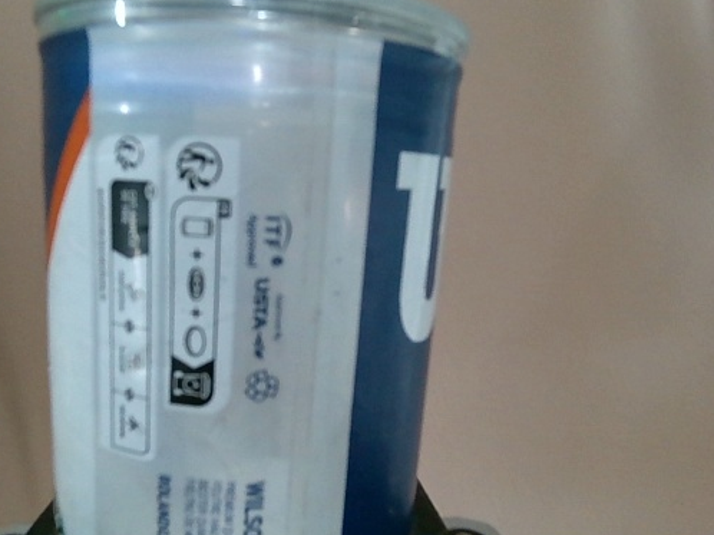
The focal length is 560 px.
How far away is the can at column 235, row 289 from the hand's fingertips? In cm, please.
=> 10.0
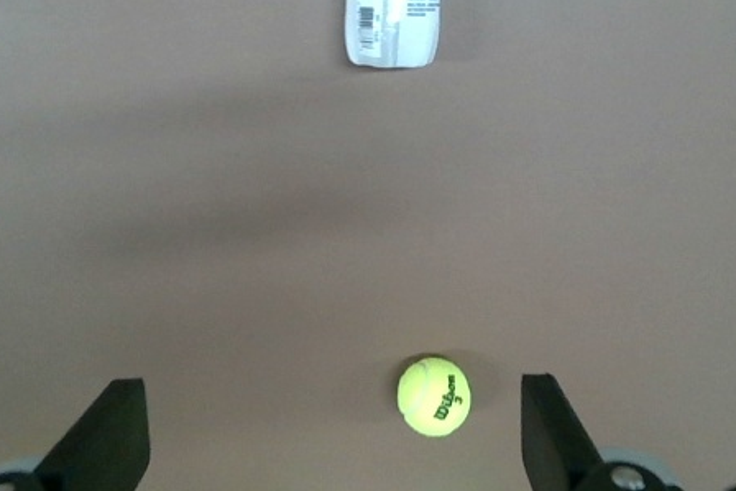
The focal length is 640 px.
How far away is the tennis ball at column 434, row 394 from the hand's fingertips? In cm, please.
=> 44.9
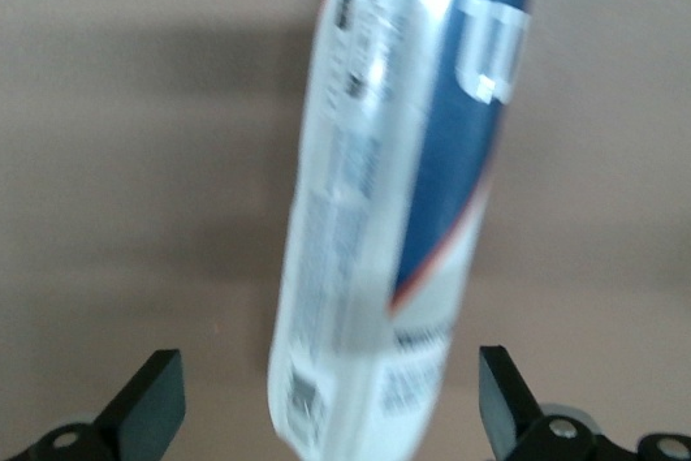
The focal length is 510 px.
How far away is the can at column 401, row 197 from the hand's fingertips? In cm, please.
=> 5.7
